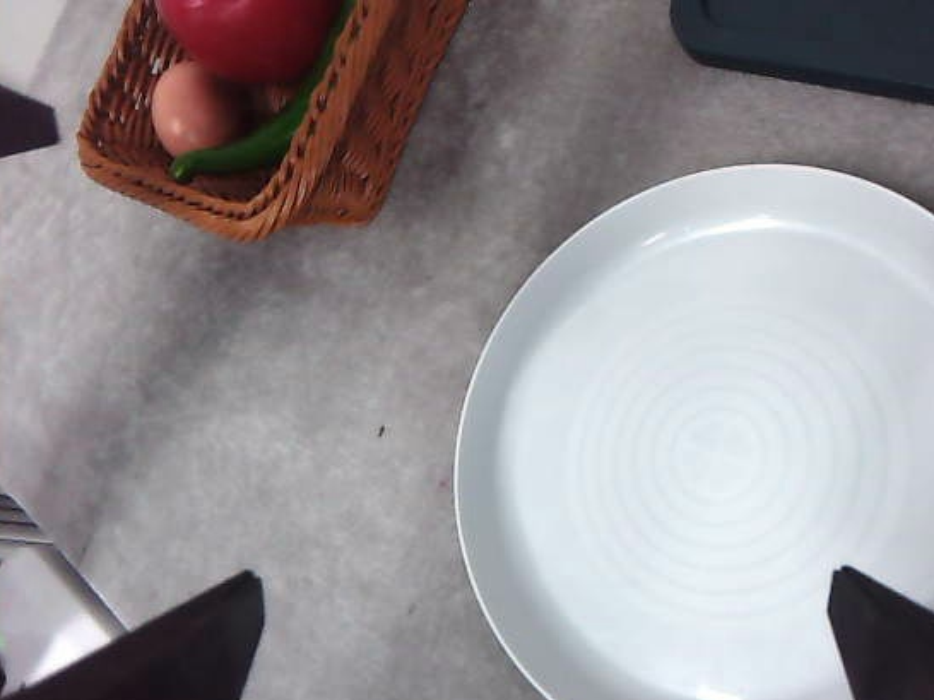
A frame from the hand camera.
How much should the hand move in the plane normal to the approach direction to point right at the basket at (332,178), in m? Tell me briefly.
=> Go 0.09 meters left and 0.04 meters up.
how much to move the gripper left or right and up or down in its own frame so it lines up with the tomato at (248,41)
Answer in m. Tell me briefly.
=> Move the gripper 0.14 meters left and 0.10 meters up.
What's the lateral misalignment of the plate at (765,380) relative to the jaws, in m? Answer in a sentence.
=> The horizontal offset in the image from the tool tip to the plate at (765,380) is 0.07 meters right.
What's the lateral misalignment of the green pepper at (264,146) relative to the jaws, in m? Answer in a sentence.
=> The horizontal offset in the image from the tool tip to the green pepper at (264,146) is 0.13 meters left.
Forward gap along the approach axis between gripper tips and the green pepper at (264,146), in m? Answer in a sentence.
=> Along where the gripper points, the separation between its tips and the green pepper at (264,146) is 0.27 meters.
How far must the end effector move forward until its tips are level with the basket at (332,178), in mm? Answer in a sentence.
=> Counting only the direction the gripper points, the basket at (332,178) is ahead of the jaw tips by 234 millimeters.
